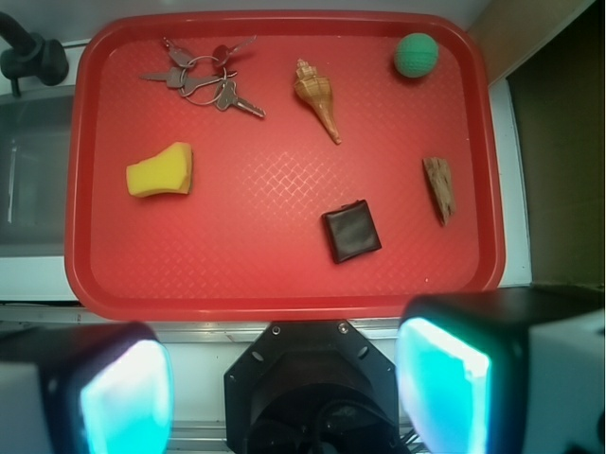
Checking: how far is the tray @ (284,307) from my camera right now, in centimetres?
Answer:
About 27.6 centimetres.
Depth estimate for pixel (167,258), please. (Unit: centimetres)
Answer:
About 28.8 centimetres.
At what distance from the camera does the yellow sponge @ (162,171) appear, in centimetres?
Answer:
About 26.4 centimetres.
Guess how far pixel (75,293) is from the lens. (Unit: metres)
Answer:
About 0.272 metres.
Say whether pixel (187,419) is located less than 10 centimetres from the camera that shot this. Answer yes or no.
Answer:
No.
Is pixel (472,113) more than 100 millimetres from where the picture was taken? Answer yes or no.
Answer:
Yes.
